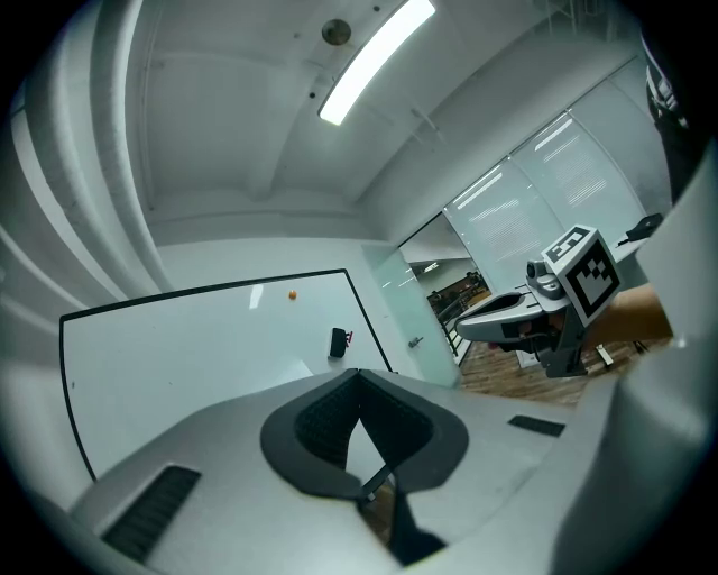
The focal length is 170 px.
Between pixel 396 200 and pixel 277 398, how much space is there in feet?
9.731

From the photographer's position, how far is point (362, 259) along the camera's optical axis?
2152 mm

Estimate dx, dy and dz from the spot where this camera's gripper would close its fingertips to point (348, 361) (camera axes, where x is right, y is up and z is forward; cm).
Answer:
(-5.2, -24.9, 54.4)

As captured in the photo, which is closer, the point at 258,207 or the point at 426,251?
the point at 258,207

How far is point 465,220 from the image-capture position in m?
1.990

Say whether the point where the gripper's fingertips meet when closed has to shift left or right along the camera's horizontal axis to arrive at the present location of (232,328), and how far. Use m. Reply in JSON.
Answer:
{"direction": "left", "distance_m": 0.410}

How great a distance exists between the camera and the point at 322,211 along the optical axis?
7.595 feet

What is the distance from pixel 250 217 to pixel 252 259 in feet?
2.186

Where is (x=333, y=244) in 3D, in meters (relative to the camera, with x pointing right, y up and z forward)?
(-0.304, 0.511, 1.976)

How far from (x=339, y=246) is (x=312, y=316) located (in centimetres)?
149.3

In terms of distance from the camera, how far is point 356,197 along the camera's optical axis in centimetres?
284.6

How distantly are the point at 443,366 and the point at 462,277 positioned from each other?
139.4cm

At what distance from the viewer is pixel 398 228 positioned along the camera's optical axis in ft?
8.718

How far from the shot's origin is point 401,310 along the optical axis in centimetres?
213.6

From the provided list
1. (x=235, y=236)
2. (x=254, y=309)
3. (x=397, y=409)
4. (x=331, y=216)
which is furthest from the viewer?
(x=331, y=216)

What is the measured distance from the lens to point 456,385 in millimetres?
2103

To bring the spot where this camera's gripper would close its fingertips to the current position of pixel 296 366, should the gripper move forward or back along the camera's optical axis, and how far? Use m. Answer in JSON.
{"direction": "forward", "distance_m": 0.419}

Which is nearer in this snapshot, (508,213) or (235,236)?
(235,236)

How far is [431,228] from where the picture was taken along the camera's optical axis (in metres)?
2.474

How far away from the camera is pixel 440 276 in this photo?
2697 mm

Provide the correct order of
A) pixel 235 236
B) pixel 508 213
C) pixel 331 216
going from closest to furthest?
pixel 235 236 → pixel 508 213 → pixel 331 216

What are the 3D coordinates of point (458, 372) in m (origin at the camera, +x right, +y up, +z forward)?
(1.558, -1.346, 2.277)

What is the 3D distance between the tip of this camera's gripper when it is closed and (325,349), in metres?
0.561

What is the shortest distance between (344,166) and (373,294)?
189.5 centimetres

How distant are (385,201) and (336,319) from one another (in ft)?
8.551

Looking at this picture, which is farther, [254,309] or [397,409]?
[254,309]

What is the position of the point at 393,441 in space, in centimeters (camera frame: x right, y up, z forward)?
(1.8, -8.2, 7.0)
